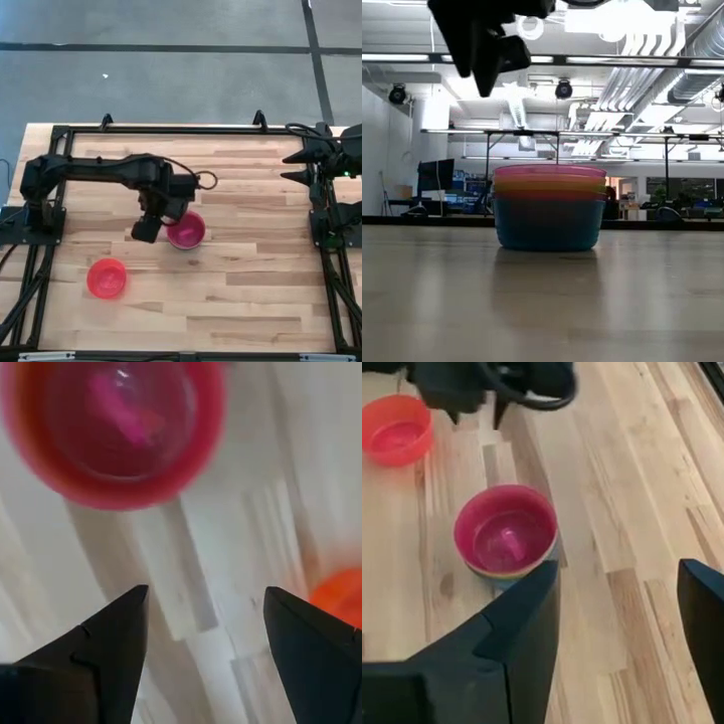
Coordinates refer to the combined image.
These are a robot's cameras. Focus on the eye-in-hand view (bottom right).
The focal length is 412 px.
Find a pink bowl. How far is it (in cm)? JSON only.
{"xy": [505, 529], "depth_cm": 52.0}
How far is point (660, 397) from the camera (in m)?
0.716
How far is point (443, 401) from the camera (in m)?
0.335
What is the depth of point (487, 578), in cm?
47.0
